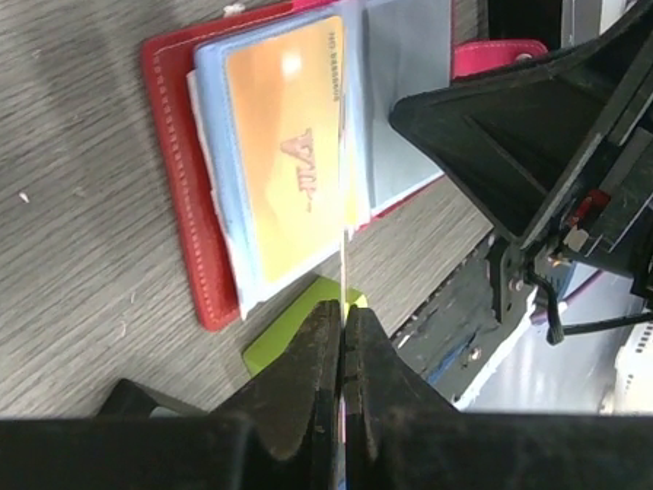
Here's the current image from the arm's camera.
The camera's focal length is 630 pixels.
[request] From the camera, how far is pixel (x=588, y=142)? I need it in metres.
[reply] I'd say 0.200 m.
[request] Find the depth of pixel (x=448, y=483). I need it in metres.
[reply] Roughly 0.032 m from the viewpoint.
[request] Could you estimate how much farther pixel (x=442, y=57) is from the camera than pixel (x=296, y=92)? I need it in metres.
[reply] Roughly 0.058 m farther from the camera.
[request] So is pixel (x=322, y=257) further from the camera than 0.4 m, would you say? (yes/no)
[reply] No
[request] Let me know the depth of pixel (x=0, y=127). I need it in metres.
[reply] I'd say 0.157 m.
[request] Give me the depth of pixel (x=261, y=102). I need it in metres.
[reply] About 0.210 m from the camera.
